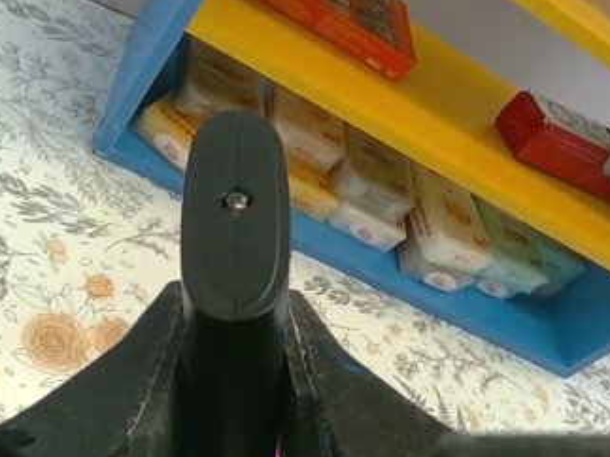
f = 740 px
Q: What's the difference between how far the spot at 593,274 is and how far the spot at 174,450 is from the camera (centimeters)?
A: Approximately 67.1 cm.
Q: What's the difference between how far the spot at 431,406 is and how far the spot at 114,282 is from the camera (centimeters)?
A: Approximately 11.6 cm.
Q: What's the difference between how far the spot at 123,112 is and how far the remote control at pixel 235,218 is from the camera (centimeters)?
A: Approximately 43.3 cm.
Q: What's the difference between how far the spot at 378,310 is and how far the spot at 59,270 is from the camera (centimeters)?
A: Approximately 17.4 cm.
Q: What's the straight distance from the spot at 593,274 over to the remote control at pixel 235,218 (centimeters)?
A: I get 72.5 cm.
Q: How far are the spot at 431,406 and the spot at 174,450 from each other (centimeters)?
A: Somewhere around 54.7 cm.
